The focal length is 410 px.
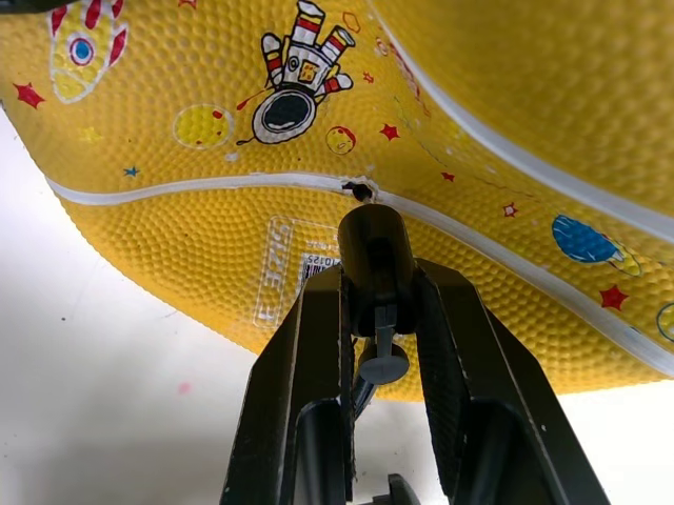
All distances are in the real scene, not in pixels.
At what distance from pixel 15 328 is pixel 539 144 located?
0.748ft

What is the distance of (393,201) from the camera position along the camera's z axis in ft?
0.380

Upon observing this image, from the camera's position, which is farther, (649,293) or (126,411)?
(126,411)

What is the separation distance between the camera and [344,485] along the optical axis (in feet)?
0.219

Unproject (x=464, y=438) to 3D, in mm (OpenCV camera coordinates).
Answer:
(20, 29, 63)

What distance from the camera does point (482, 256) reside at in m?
0.106

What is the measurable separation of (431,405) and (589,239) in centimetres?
4.8

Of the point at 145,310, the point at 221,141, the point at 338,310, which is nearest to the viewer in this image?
the point at 338,310

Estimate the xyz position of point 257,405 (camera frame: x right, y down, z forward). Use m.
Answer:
(-0.012, 0.023, 0.061)

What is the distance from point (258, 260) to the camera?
120mm

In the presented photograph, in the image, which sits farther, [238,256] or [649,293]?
[238,256]

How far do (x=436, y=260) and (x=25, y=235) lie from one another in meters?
0.186

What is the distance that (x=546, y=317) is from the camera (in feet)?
0.316

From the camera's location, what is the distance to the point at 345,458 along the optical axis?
0.065 m

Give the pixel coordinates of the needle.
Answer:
(373, 247)

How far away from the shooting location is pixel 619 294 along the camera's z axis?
89 mm

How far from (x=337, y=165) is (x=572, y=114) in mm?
69

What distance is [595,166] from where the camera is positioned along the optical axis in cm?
6.2
